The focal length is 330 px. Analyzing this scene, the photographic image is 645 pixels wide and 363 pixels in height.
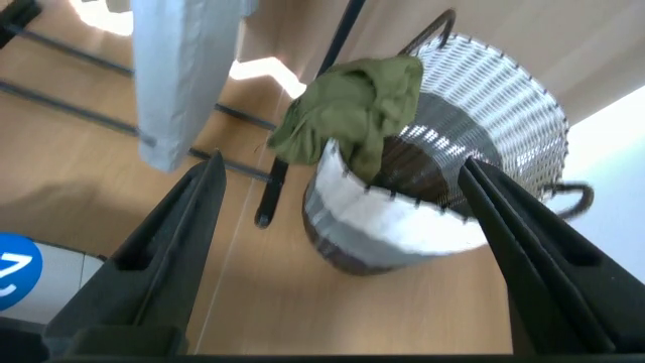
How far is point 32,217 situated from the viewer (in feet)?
2.127

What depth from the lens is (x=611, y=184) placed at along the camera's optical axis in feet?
2.551

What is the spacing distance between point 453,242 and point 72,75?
0.894 m

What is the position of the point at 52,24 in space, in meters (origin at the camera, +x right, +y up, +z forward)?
(-0.643, 0.381, 0.771)

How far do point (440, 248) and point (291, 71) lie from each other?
2.384 feet

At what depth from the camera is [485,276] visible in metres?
0.955

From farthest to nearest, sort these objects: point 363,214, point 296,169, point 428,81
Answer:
point 296,169 > point 428,81 > point 363,214

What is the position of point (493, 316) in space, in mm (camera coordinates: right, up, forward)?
(480, -369, 912)

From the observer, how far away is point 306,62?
0.965 m

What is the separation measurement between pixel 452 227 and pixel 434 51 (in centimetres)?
35.3

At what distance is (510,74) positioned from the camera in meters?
0.664

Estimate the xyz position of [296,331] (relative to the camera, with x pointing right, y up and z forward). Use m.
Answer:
(-0.055, -0.327, 0.728)

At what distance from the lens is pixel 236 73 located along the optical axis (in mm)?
942

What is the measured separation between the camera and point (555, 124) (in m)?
0.637

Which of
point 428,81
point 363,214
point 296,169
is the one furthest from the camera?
point 296,169

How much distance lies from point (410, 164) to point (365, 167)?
0.435 m

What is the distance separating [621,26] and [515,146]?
363 millimetres

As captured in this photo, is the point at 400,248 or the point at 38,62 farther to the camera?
the point at 38,62

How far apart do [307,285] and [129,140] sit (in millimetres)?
540

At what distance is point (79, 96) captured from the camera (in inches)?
29.52

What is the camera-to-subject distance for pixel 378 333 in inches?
31.00

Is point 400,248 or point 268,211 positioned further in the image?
point 268,211

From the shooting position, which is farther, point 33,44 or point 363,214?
point 33,44
